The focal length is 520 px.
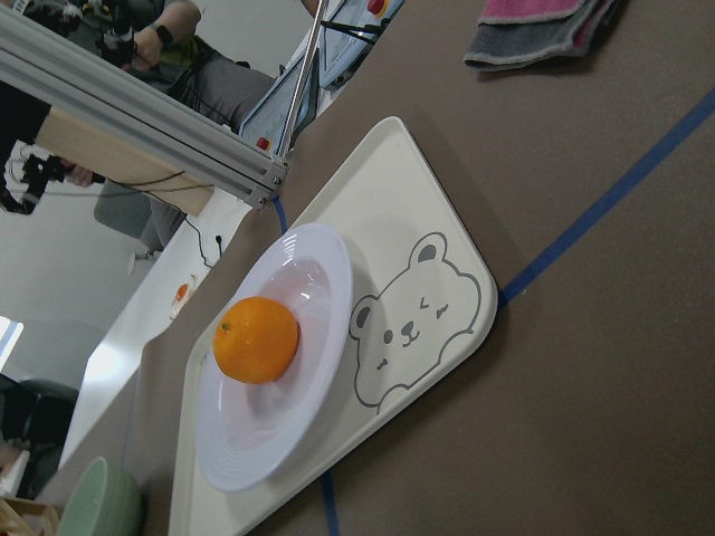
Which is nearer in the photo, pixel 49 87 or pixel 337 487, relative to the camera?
pixel 337 487

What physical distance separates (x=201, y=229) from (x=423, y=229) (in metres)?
0.930

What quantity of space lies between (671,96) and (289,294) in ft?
1.124

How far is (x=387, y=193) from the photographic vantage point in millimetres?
434

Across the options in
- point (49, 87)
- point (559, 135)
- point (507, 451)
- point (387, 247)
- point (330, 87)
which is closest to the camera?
point (507, 451)

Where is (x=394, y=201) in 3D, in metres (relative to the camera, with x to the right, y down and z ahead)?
(0.030, -0.052, 0.418)

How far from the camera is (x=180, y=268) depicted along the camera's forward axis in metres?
1.218

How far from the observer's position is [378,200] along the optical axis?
1.447 feet

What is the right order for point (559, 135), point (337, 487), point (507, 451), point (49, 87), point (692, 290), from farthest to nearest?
point (49, 87) → point (337, 487) → point (559, 135) → point (507, 451) → point (692, 290)

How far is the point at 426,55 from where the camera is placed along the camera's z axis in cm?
47.6

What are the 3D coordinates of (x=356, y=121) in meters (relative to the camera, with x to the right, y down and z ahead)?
(-0.001, -0.152, 0.539)

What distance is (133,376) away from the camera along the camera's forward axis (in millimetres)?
818

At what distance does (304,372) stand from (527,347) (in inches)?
8.22

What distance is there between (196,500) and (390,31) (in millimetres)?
516

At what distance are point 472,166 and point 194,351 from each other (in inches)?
16.27

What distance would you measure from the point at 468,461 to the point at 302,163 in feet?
1.401

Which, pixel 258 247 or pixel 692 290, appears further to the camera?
pixel 258 247

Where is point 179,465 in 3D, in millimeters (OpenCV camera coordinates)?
(-180, 201, 520)

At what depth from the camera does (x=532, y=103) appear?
33.8 centimetres

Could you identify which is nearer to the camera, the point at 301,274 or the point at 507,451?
the point at 507,451

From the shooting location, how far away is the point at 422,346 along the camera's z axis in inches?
12.79

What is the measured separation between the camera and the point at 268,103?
43.64 inches

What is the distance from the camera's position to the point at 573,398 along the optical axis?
9.31 inches
